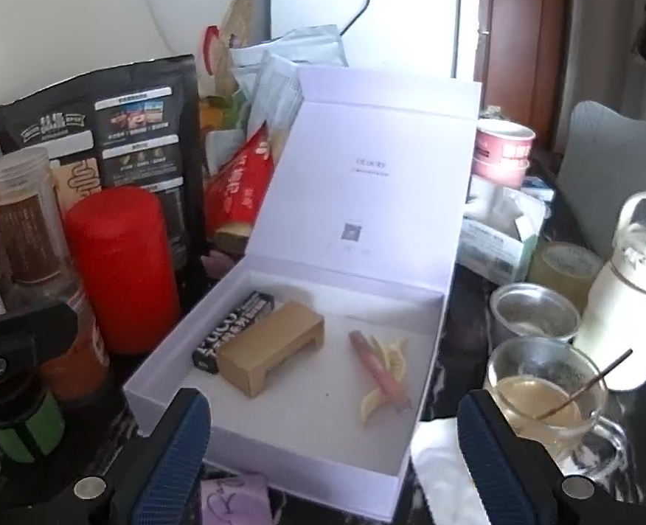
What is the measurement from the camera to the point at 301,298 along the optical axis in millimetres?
502

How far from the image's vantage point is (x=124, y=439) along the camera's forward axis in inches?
13.74

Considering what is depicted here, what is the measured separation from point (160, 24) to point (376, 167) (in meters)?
0.52

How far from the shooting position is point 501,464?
8.5cm

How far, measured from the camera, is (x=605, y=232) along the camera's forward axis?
2.188ft

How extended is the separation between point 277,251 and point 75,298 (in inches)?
8.79

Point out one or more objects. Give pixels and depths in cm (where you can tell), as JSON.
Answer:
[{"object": "open white box", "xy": [167, 369], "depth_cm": 38.2}, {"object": "glass mug", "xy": [543, 404]}, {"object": "yellow clip", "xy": [381, 398], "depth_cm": 37.6}, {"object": "black carton", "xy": [234, 338], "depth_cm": 40.6}, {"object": "gold box", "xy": [269, 350], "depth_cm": 39.4}]

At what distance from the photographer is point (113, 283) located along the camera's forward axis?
1.281ft

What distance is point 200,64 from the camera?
0.89 metres

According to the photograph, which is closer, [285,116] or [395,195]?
[395,195]

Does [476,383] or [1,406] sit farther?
[476,383]

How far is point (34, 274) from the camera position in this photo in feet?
1.06

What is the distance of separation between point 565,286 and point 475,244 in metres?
0.13

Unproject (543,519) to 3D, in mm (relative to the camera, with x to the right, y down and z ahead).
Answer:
(40, 47, 67)

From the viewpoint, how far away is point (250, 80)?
71.0 cm

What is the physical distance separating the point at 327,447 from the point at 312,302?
0.19 meters

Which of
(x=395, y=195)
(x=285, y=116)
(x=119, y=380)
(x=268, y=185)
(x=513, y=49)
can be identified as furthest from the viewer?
(x=513, y=49)

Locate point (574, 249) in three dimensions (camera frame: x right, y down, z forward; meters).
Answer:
(0.337, -0.019, 0.546)
